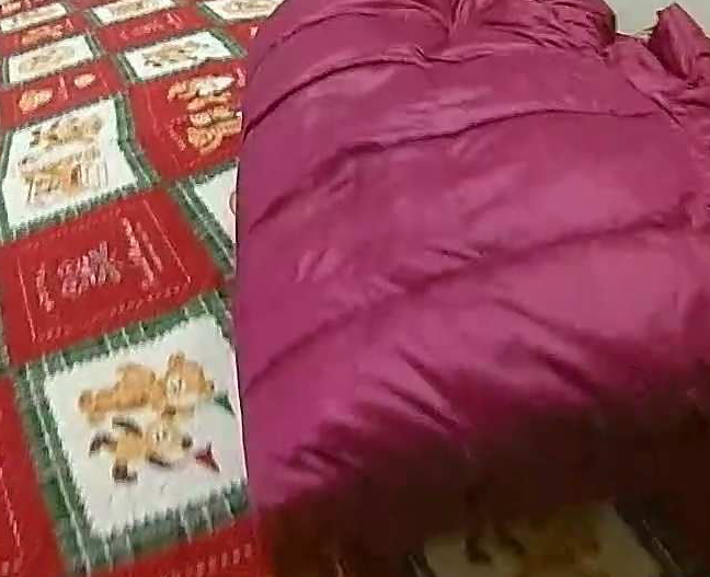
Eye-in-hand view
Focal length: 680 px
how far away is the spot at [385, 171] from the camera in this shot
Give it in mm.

Estimated at 217mm.

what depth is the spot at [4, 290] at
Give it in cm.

I'd say 28.1cm.

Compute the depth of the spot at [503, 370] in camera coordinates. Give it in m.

It's 0.157m away.

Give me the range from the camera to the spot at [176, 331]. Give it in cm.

It's 26.0cm away.

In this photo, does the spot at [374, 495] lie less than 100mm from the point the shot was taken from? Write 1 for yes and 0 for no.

0

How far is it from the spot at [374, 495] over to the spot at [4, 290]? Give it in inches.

My estimate is 8.2in.

